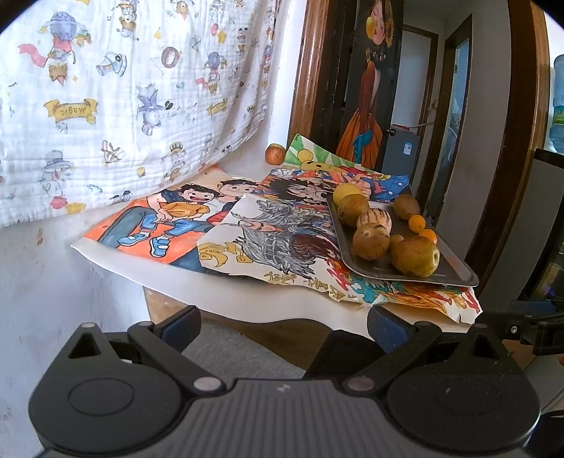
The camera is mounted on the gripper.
**In this picture, how far from the camera is point (288, 323), in cm? Number only.**
20.6

**Estimate the true distance between the red apple near (275, 153) and the printed cloth near (116, 87). (in cm) Number only.**
57.5

**Which one is more in the foreground, the large yellow-green pear near (415, 255) or the red apple near (275, 153)?**
large yellow-green pear

**What depth does the camera see the printed cloth near (116, 87) at, in cm? Number only.**
22.5

**How far off is the grey metal tray near (454, 273) from whoever took this picture, in cm? Number only.**
32.3

**Need depth of point (293, 50) from the camera. (in cm) Number only.**
70.6

**Depth of point (323, 331) from the viewer, in cm? Number only.**
20.2

**Tell me the distance from the viewpoint to point (415, 362). (in cm) Number only.**
6.7

